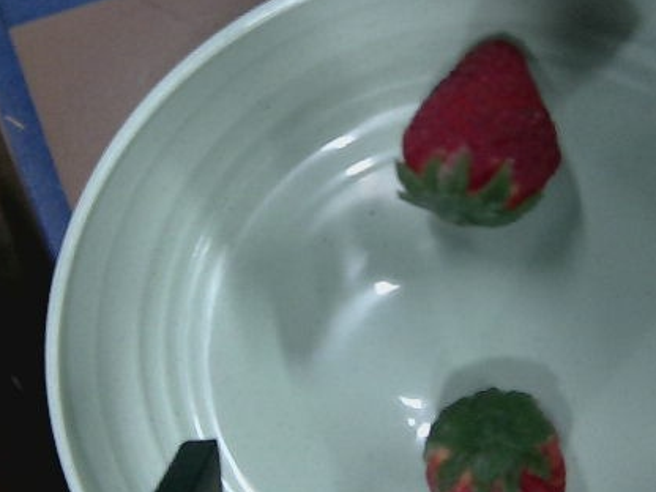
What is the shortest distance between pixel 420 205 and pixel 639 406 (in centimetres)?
7.6

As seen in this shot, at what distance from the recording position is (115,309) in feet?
0.575

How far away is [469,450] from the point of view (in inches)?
6.49

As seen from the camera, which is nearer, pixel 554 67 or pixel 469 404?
pixel 554 67

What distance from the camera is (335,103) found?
159 millimetres

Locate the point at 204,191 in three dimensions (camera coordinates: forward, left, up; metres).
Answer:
(0.168, 0.028, 0.012)

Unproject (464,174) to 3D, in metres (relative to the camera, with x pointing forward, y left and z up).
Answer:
(0.138, -0.026, 0.014)

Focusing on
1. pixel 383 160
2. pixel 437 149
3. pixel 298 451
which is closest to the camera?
pixel 437 149

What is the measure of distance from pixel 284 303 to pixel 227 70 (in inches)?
2.32

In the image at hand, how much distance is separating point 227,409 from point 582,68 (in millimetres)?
118

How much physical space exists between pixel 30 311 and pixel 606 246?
5.80 inches

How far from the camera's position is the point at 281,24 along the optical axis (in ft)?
0.469

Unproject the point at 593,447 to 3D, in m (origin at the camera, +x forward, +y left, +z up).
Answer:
(0.179, -0.065, -0.050)

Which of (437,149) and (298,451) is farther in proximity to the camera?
(298,451)

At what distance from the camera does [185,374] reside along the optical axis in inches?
7.35

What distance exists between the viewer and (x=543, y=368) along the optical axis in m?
0.176

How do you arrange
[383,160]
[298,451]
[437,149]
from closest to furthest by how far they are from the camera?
1. [437,149]
2. [383,160]
3. [298,451]

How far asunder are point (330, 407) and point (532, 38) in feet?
0.332

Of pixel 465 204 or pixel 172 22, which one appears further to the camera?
pixel 172 22

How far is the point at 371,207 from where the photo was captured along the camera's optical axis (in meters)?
0.169

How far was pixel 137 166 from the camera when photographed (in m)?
0.158

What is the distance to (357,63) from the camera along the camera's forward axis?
6.01 inches

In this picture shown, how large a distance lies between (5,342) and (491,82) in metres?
0.147
